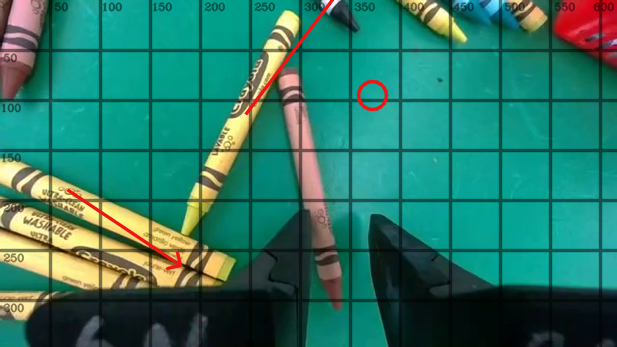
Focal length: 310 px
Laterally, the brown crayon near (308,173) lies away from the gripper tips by 1.2 cm to the left.
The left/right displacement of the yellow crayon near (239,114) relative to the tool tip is 3.7 cm to the left.
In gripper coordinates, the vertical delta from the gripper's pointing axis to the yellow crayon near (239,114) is 3.7 cm up.
